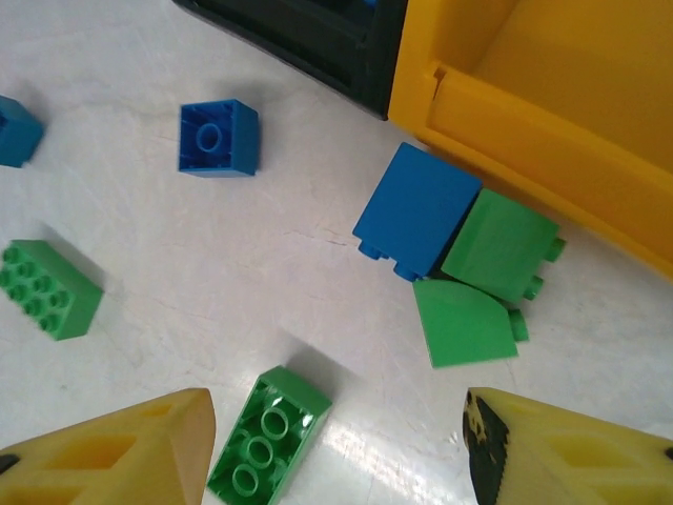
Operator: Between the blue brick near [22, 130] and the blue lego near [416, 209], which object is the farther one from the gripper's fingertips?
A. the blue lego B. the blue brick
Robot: B. the blue brick
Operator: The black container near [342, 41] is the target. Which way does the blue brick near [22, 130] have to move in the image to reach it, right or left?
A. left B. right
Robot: B. right
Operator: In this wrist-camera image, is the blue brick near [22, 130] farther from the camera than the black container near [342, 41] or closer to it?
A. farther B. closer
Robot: A. farther
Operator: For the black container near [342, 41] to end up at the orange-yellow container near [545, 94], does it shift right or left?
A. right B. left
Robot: A. right
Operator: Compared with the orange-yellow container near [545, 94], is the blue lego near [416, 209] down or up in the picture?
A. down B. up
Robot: A. down
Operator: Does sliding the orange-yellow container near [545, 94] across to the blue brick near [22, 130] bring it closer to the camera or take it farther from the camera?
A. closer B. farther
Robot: B. farther
